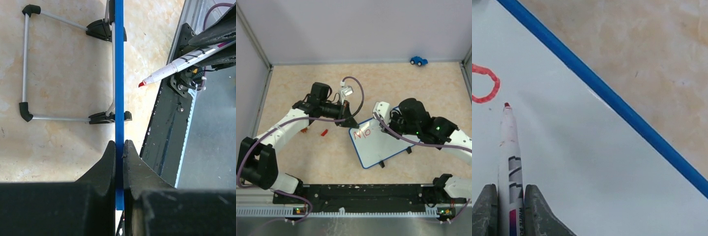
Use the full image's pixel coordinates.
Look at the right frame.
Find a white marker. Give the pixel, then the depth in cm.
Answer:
(510,154), 14.4 cm

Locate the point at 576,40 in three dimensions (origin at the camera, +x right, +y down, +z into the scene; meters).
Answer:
(-0.016, -0.080, 0.377)

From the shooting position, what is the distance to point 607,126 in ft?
0.61

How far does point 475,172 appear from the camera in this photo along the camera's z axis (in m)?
0.23

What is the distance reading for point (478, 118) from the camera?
20.9 cm

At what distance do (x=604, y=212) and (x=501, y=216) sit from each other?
126 mm

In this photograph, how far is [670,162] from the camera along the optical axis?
0.618 feet

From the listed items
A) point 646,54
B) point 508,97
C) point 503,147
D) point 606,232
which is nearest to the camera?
point 503,147

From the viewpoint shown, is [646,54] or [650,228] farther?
[646,54]

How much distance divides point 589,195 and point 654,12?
26.8 cm

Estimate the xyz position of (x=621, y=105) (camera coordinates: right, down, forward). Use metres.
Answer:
(0.014, -0.006, 0.181)

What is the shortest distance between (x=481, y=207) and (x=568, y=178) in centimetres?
10.9

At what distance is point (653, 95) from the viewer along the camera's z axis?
1.323 feet

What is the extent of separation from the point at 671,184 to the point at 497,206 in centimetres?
11.0

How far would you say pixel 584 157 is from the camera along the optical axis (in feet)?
0.66

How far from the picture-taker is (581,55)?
1.238ft

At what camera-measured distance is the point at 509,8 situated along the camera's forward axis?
170 mm

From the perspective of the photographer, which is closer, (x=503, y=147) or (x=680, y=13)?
(x=503, y=147)
